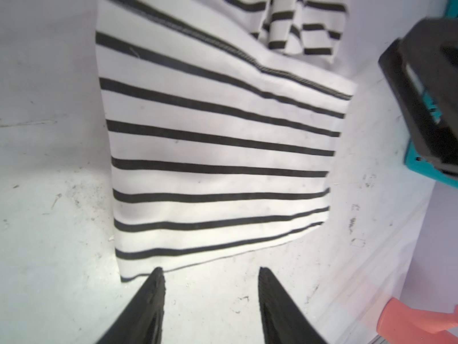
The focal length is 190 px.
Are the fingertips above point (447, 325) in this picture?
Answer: yes
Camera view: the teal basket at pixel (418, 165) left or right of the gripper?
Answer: right
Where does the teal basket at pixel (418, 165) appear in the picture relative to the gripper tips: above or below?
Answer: above
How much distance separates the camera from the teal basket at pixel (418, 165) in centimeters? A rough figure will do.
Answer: 32
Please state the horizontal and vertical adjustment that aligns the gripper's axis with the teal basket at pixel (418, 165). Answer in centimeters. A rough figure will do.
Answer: 34 to the right / 5 down
